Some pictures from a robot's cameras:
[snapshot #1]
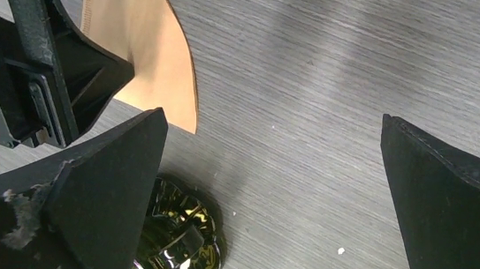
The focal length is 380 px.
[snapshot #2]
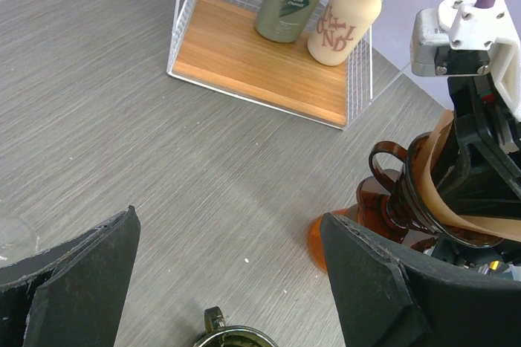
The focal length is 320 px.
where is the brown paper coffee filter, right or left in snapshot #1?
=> left
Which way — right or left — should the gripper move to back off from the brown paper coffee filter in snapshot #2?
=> left
